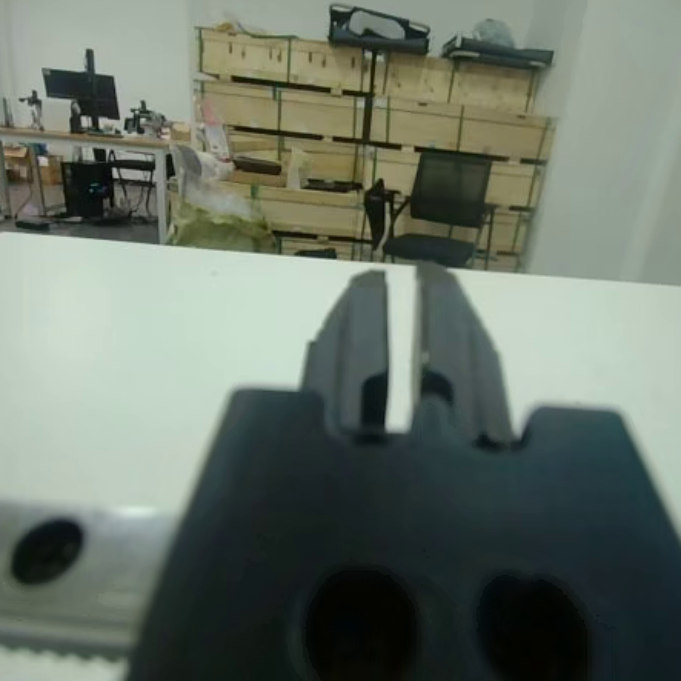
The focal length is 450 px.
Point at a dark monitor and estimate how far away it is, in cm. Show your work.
Position in the image: (65, 85)
Opposite edges: (47, 89), (116, 98)
Size in pixels = √((116 − 47)² + (98 − 89)²) = 70 px
True size ≈ 45.9 cm
Distance = focal length × true size / size in pixels = 450 × 45.9 / 70 = 295.1 cm
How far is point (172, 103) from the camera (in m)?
3.299
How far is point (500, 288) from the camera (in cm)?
59.4
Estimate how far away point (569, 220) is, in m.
2.590
